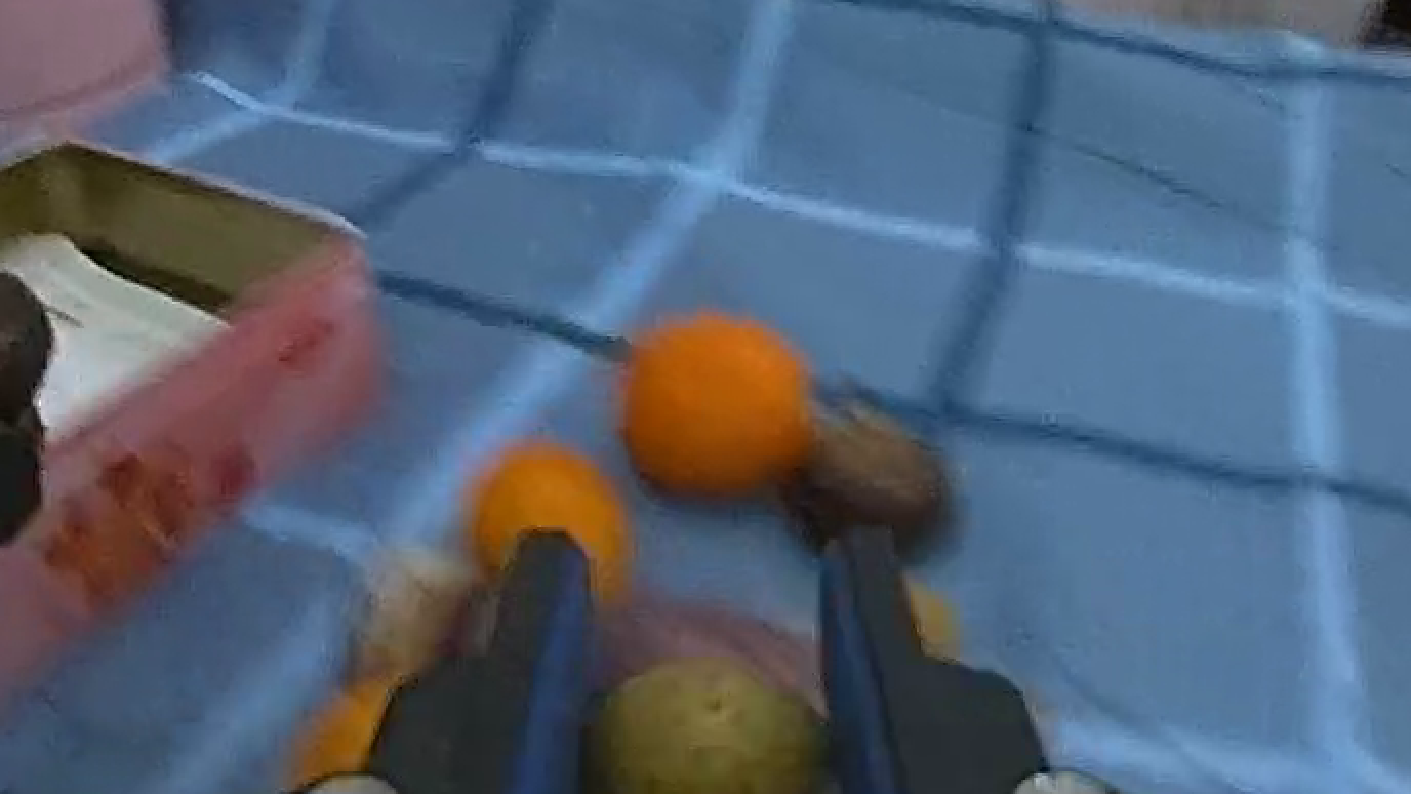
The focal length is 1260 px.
The depth of the orange at (x=712, y=411) relative to the small olive-green round fruit at (x=702, y=764), from the camera's perspective: farther.
Along the image's vertical axis, the small olive-green round fruit at (x=702, y=764) is displaced from the orange at (x=712, y=411) in this direction: down.
